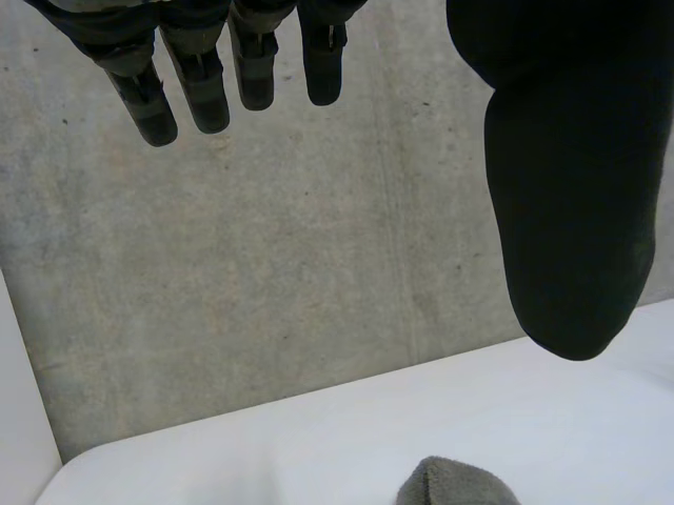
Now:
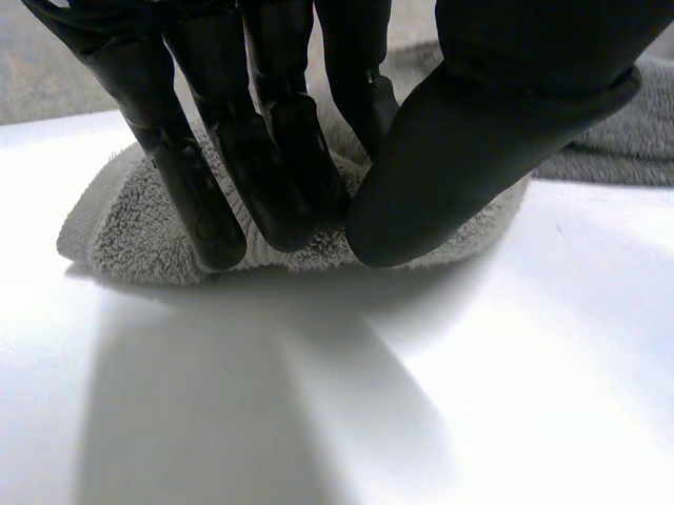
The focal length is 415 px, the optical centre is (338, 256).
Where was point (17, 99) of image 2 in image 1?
[234, 393]
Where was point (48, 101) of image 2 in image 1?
[255, 392]
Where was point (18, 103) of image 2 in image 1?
[234, 396]
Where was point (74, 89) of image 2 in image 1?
[275, 380]
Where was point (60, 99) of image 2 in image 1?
[264, 389]
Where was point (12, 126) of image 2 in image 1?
[230, 421]
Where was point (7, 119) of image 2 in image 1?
[224, 408]
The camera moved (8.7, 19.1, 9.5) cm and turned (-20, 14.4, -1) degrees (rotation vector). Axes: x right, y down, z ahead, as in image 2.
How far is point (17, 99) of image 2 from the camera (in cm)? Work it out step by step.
In image 1: (234, 393)
Lens distortion: small
Corrected for the turn = (234, 393) rotated by (20, -14.4, 1) degrees = (120, 246)
Parallax in y = 246 - 99 = 147 px
Pixels from centre = 246 - 256 = -10 px
Depth = (focal length * move down - pixels from centre * move ahead) / parallax = (415 * 19.1 - (-10) * 9.5) / 147 = (7926.5 - (-95)) / 147 = 8021.5 / 147 = 54.6 cm
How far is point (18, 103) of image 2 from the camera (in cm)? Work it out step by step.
In image 1: (234, 396)
Lens distortion: small
Corrected for the turn = (234, 396) rotated by (20, -14.4, 1) degrees = (120, 249)
Parallax in y = 249 - 103 = 146 px
Pixels from centre = 249 - 256 = -7 px
Depth = (focal length * move down - pixels from centre * move ahead) / parallax = (415 * 19.1 - (-7) * 9.5) / 146 = (7926.5 - (-66.5)) / 146 = 7993 / 146 = 54.7 cm
